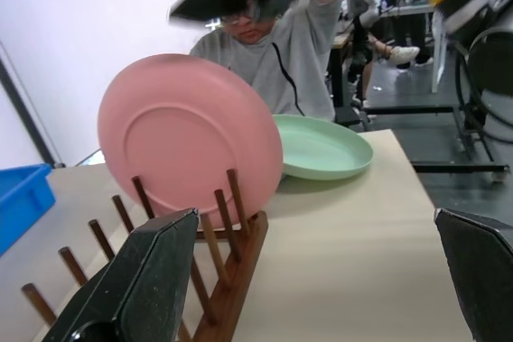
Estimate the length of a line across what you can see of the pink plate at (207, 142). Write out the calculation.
True span ≈ 18.7 cm
Opposite edges: (98, 119), (282, 158)
Span in the image = √((282 − 98)² + (158 − 119)²) = 188 px
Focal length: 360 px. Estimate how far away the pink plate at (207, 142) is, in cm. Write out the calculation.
Depth = focal length × true span ÷ span in the image = 360 × 18.7 ÷ 188 = 35.8 cm
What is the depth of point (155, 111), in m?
0.334
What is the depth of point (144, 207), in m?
0.387
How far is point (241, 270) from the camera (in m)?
0.342
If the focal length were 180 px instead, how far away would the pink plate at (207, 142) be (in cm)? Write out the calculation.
Depth = focal length × true span ÷ span in the image = 180 × 18.7 ÷ 188 = 17.9 cm
